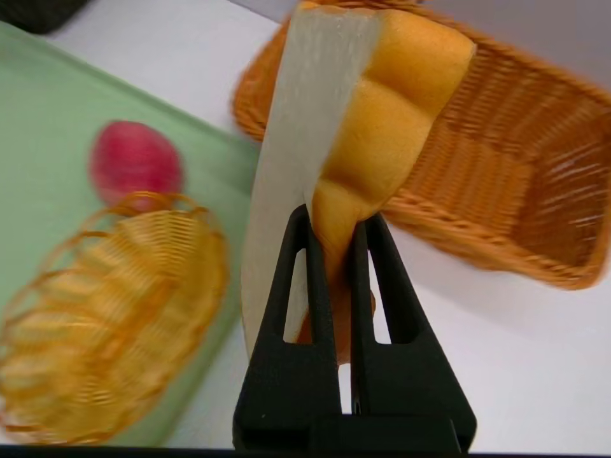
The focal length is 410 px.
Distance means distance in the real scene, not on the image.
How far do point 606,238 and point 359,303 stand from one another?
0.938 ft

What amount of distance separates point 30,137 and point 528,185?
1.533 feet

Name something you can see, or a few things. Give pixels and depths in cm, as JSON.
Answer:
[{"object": "bread", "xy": [342, 134], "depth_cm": 9.3}, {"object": "orange-tan basket", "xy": [526, 191], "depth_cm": 39.6}, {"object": "peach", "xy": [135, 158], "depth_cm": 29.5}]

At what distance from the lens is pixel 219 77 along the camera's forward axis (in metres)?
0.422

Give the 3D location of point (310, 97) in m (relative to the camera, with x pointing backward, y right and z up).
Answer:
(-0.123, 0.001, 0.039)

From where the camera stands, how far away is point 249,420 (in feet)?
0.210

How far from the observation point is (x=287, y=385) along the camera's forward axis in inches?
2.73

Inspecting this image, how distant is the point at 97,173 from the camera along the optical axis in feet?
0.983

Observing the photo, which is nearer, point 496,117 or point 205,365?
point 205,365

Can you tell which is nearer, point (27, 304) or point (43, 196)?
point (27, 304)

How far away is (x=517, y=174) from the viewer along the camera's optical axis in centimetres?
40.3

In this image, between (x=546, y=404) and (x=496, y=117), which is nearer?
(x=546, y=404)

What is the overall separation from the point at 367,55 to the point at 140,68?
0.397 m

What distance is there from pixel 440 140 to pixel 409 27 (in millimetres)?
352

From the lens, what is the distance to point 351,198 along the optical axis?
10.0 cm

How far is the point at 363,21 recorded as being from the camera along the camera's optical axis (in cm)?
9.4

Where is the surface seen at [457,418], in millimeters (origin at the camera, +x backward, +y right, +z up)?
(-65, 24, -30)

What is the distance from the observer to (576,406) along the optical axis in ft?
1.088
